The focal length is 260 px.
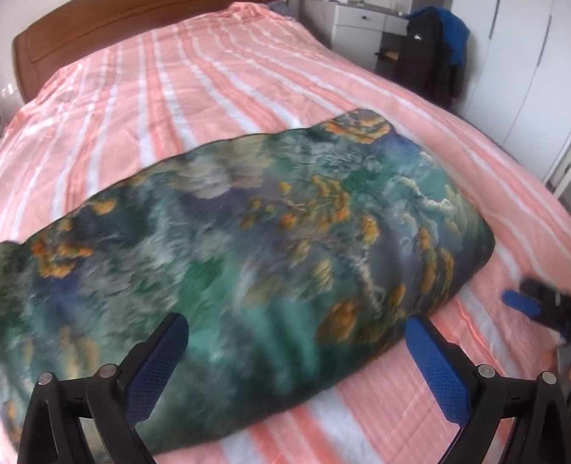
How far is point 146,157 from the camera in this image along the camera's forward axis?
0.41 m

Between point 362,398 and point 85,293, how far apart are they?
0.26 m

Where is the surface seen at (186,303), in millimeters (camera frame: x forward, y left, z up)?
(164, 68, -48)

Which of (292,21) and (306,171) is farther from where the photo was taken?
(292,21)

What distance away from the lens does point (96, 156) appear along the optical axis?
429 mm

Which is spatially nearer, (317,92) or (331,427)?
(331,427)

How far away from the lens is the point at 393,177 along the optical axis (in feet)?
0.81

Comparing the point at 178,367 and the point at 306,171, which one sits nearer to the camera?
the point at 178,367

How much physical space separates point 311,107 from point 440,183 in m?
0.39

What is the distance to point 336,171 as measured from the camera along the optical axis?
0.836 feet

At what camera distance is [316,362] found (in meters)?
0.15

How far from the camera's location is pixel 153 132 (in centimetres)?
47.3

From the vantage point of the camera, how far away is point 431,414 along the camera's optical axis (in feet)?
0.55

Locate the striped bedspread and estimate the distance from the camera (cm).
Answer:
(222,84), 63.8 cm

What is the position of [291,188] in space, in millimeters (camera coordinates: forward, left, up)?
(237, -5, 40)

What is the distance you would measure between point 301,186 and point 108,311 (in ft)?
0.65

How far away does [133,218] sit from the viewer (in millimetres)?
211

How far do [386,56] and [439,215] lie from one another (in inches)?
76.32
